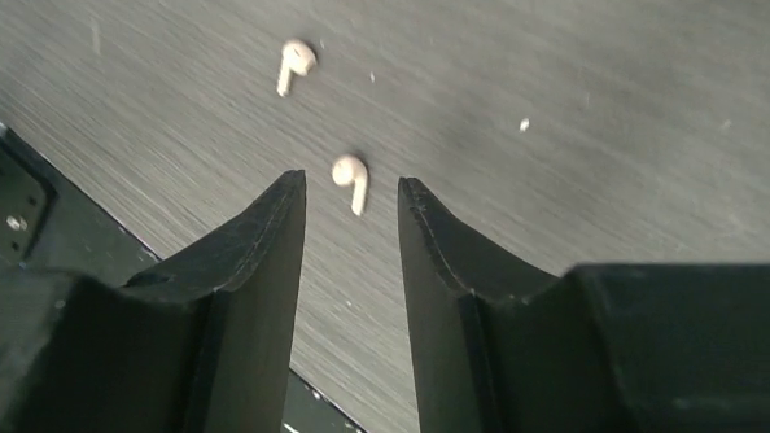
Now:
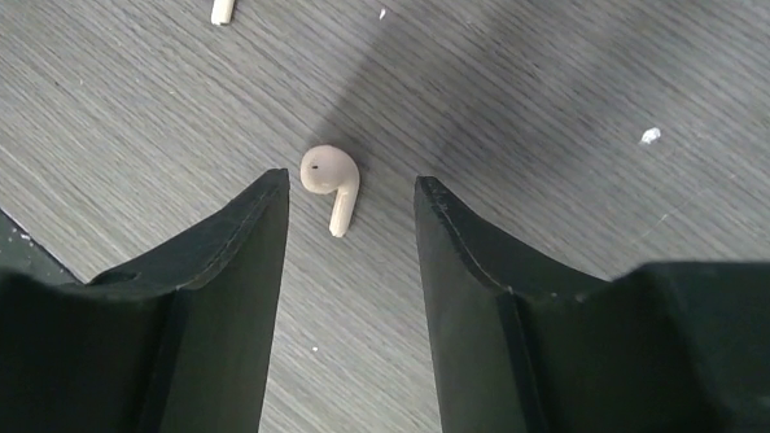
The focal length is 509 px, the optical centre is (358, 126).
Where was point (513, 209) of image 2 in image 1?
[459, 182]
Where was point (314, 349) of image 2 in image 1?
[348, 303]
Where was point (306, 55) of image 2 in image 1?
[332, 106]
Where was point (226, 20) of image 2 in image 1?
[286, 90]
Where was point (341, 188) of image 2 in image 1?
[356, 181]
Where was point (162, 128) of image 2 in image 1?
[247, 163]
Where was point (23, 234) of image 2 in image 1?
[151, 253]
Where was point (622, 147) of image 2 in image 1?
[511, 134]
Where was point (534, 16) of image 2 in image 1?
[452, 68]
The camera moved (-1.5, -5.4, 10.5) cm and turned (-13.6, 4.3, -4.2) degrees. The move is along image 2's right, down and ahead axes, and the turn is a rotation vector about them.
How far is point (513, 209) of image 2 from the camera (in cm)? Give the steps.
Match in image 1: (459, 182)
Lens distortion: small
Without the rotation = (459, 182) rotated by (13.6, -4.3, 4.2) degrees = (420, 67)
Parallax in y = 67 - 209 = -142 px
Pixels from centre = 67 - 126 = -59 px
Depth = (focal length · move down - pixels from centre · move ahead) / parallax = (509 · (-5.4) - (-59) · 10.5) / (-142) = (-2748.6 - (-619.5)) / (-142) = -2129.1 / (-142) = 15.0 cm
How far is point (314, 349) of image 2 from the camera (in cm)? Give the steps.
Match in image 1: (348, 303)
Lens distortion: small
Without the rotation = (348, 303) rotated by (13.6, -4.3, 4.2) degrees = (303, 174)
Parallax in y = 174 - 349 = -175 px
Pixels from centre = 174 - 126 = 48 px
Depth = (focal length · move down - pixels from centre · move ahead) / parallax = (509 · (-5.4) - 48 · 10.5) / (-175) = (-2748.6 - 504) / (-175) = -3252.6 / (-175) = 18.6 cm
